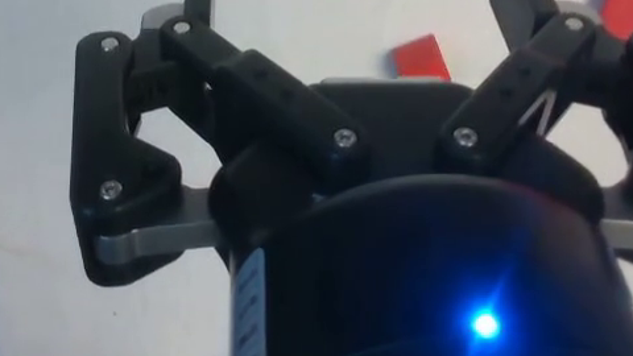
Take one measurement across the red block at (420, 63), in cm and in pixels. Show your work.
Physical size ≈ 3.0 cm
Edges: (399, 71), (442, 55)
Apparent size = √((442 - 399)² + (71 - 55)²) = 46 px
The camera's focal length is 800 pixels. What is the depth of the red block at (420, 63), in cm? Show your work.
Distance = focal length × physical size / apparent size = 800 × 3.0 / 46 = 52.2 cm
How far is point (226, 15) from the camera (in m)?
0.53
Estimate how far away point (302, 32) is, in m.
0.54
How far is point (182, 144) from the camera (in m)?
0.60
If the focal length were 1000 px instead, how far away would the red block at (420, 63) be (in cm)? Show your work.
Distance = focal length × physical size / apparent size = 1000 × 3.0 / 46 = 65.2 cm
